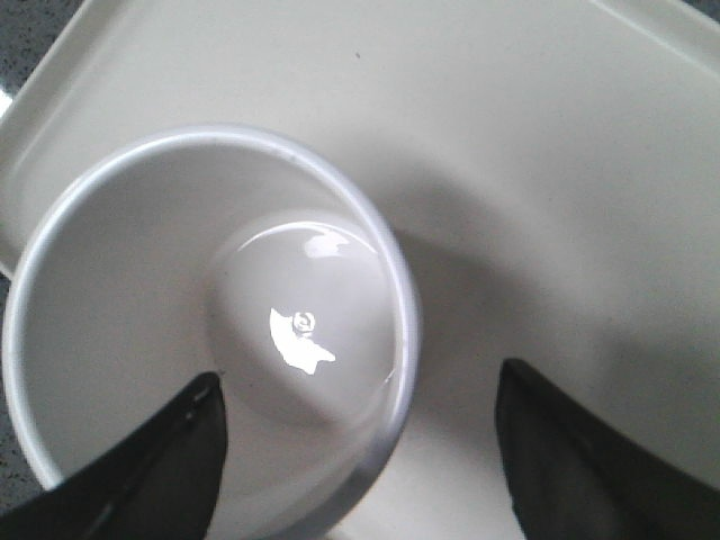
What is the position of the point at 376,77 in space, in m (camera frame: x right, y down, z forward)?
(0.007, -0.066, 0.203)

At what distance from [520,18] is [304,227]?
10.5 cm

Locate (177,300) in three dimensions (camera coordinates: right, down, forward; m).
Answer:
(-0.059, 0.015, 0.184)

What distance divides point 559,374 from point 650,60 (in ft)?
0.357

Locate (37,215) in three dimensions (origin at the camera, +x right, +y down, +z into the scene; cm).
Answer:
(-12.8, -1.7, 22.3)

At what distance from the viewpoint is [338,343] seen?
194 mm

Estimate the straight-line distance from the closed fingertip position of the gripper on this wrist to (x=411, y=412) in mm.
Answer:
80

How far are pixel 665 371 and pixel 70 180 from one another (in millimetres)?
227

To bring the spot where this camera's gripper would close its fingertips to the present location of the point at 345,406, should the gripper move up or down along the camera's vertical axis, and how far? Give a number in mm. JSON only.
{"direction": "down", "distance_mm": 20}

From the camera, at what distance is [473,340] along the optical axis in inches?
7.48

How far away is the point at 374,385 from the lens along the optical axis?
0.190m

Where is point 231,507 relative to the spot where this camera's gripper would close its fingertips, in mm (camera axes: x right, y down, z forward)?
(-35, 32, 25)

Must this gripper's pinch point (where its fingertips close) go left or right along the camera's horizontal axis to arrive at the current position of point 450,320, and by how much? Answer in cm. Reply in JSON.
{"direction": "right", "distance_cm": 3.0}

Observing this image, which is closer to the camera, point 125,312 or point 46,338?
point 46,338

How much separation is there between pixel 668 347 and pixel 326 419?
4.51 inches

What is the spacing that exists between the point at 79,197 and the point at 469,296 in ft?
0.407

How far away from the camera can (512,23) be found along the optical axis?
19.6 centimetres

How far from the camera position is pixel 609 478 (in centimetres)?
7.2

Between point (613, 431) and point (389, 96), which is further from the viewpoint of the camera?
point (389, 96)

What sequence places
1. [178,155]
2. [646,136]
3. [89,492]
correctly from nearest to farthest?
1. [89,492]
2. [178,155]
3. [646,136]

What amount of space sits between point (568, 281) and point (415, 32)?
104mm

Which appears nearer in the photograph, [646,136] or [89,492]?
[89,492]

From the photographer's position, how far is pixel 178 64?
0.218 metres

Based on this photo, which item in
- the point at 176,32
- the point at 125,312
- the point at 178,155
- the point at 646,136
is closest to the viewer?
the point at 178,155

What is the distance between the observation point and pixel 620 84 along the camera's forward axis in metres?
0.188

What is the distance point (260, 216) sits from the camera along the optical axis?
0.191 m

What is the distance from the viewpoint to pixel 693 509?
0.064 m
